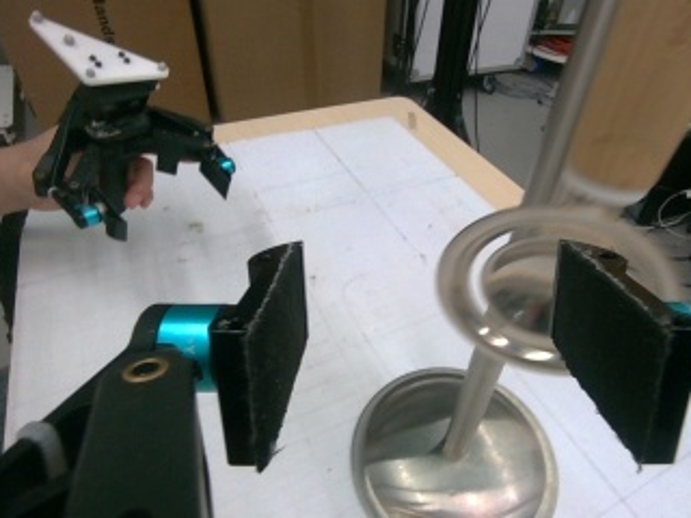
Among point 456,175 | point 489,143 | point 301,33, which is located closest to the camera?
point 456,175

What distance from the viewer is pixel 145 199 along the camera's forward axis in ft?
1.497

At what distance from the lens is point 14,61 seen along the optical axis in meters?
1.669

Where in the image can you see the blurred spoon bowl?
(508, 292)

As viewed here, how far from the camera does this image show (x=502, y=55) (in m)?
2.522

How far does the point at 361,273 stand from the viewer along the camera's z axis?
0.480 meters

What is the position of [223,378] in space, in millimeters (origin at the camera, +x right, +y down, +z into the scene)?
(-18, 18, 73)

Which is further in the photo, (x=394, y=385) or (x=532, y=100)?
(x=532, y=100)

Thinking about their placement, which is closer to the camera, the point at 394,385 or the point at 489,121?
the point at 394,385

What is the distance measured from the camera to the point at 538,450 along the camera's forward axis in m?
0.328

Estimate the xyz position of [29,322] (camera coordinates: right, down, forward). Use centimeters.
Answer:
(-27.5, 5.6, 43.0)

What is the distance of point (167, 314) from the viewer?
80 mm

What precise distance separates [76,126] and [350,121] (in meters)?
0.469

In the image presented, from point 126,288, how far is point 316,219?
0.207 metres

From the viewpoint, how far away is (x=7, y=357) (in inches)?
46.60

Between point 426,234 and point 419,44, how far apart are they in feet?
6.445

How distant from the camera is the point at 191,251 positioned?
50.4 centimetres

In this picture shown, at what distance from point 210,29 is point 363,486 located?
6.038ft
